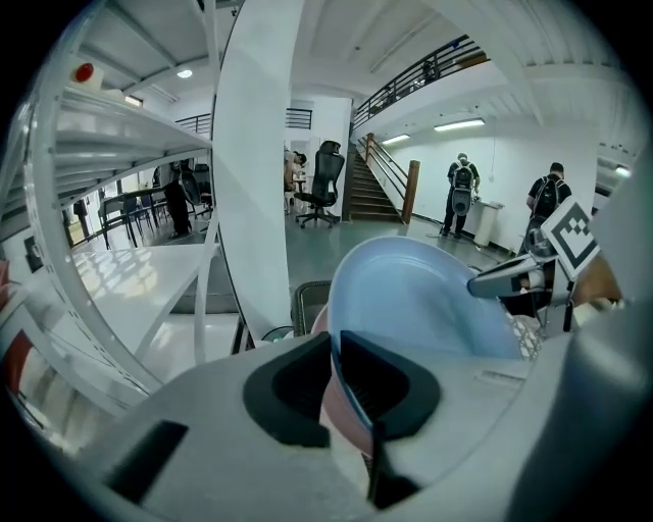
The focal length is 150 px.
Camera distance of the surface at column 195, row 308? Report lengths in m. Round it.

0.4 meters from the camera.

In this picture, how far from the camera is the surface at column 434, row 206? Report lengths in m. Round it.

It's 3.5 meters away.

Is it more than 0.64 meters from the camera to the surface at column 251, row 135?

No

Give me the range from the camera to the surface at column 356, row 219. Report lengths in m. Round it.

Roughly 2.7 meters.

From where this photo was taken, how far away is the surface at column 468, row 250? Report lengths in m. Round it.

Roughly 1.9 meters.

